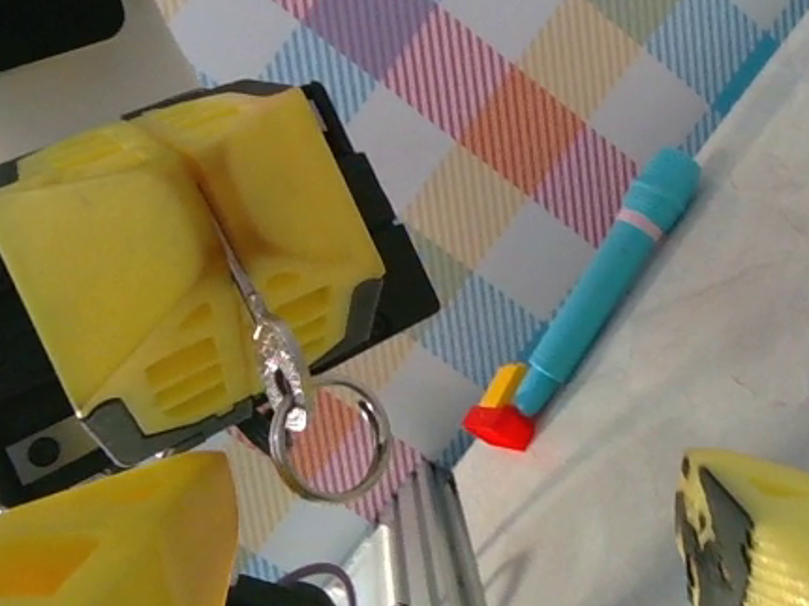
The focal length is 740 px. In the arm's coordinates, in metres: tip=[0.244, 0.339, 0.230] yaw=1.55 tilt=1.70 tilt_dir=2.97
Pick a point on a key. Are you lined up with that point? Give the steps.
Key: pixel (267, 355)
Spot straight below the gripper: (453, 486)
Offset right in the image ≈ -0.007 m
Offset up in the image ≈ 0.012 m
Image right, in the arm's axes = (cos(yaw), sin(yaw)) = (cos(1.55), sin(1.55)) = (0.021, 1.000)
Image up, in the arm's axes = (-sin(yaw), cos(yaw)) = (-1.000, 0.021)
Move = offset right × image right + offset up × image up = -0.007 × (0.021, 1.000) + 0.012 × (-1.000, 0.021) = (-0.012, -0.007) m
New position = tip + move = (0.244, 0.339) + (-0.012, -0.007) = (0.232, 0.332) m
Length of the move = √((-0.012)² + (-0.007)²) = 0.014 m
Lined up (within 0.02 m)? 0.014 < 0.02, so yes
